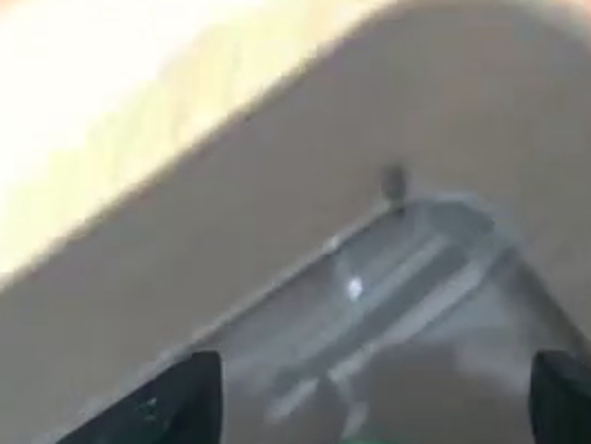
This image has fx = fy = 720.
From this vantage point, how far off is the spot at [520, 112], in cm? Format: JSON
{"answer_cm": 19.0}
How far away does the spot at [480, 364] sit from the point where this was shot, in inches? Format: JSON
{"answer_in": 6.9}
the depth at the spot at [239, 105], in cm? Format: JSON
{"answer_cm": 20.1}
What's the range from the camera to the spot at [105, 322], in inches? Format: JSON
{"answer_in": 7.6}
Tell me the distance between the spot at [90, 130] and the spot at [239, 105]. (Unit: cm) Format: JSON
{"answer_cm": 4.3}
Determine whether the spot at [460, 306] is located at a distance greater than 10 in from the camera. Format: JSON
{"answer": false}
